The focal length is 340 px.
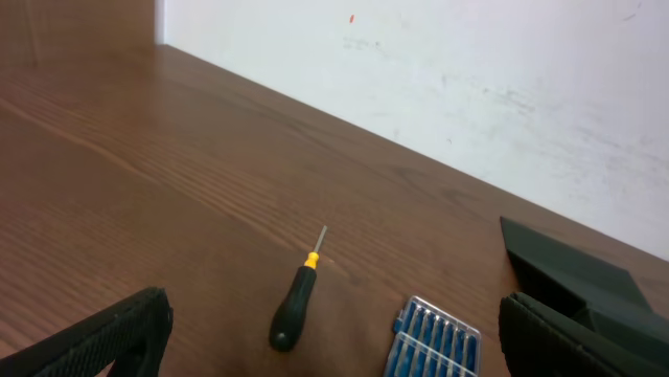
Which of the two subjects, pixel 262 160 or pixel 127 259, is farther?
pixel 262 160

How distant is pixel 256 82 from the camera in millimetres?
649

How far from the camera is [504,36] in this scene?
1.573 ft

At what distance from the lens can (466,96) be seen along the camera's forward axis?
0.534 meters

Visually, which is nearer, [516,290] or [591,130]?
[516,290]

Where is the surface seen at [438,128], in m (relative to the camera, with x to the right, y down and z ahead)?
(0.171, -0.103, 0.572)

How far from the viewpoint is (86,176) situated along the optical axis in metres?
0.337

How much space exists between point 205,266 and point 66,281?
0.319 ft

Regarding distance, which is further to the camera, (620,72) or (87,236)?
(620,72)

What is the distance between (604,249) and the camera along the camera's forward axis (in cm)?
52.0

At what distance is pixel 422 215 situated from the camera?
1.486 feet

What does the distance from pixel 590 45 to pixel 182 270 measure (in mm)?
565

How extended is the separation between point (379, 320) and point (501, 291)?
6.46 inches

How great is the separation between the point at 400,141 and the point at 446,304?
33.3 cm

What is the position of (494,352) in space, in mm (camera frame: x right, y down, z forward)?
(144, 148, 306)

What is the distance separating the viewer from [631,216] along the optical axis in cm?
53.7

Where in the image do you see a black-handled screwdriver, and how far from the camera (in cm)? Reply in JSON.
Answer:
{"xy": [295, 309], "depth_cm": 26.3}

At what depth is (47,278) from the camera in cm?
24.6
